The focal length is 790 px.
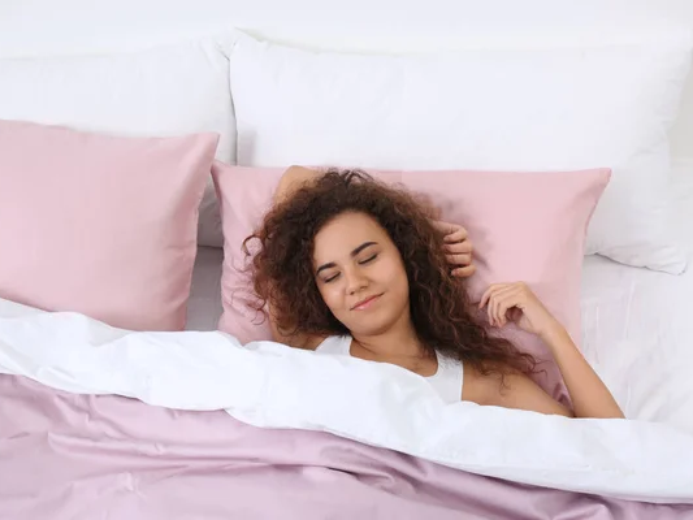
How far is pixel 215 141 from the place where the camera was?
148 centimetres

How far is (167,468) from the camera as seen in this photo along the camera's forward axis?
1.11 metres

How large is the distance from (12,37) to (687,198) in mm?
1479

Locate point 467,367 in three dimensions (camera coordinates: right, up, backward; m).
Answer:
(0.20, -0.18, -1.31)

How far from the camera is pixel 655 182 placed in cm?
148

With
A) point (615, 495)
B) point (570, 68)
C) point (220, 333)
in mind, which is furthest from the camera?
point (570, 68)

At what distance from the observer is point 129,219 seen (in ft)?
4.54

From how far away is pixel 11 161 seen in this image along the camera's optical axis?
1425 mm

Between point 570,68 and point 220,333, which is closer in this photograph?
point 220,333

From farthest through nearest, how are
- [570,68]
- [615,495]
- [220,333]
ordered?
[570,68]
[220,333]
[615,495]

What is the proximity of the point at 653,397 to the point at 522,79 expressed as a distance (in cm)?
62

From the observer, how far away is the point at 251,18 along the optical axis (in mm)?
1655

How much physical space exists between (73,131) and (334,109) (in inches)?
19.5

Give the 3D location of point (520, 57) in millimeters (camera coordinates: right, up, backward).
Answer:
(332, 386, -1508)

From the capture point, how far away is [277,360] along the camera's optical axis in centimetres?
113

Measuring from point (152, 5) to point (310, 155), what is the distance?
492 mm

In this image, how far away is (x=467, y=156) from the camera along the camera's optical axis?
4.88 feet

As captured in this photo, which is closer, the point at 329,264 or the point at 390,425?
the point at 390,425

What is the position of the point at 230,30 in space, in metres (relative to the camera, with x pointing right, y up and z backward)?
(-0.24, 0.48, -1.66)

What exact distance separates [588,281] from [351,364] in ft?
2.01

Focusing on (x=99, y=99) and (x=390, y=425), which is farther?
(x=99, y=99)

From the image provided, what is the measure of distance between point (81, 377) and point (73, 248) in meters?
0.27

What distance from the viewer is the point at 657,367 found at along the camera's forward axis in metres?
1.33
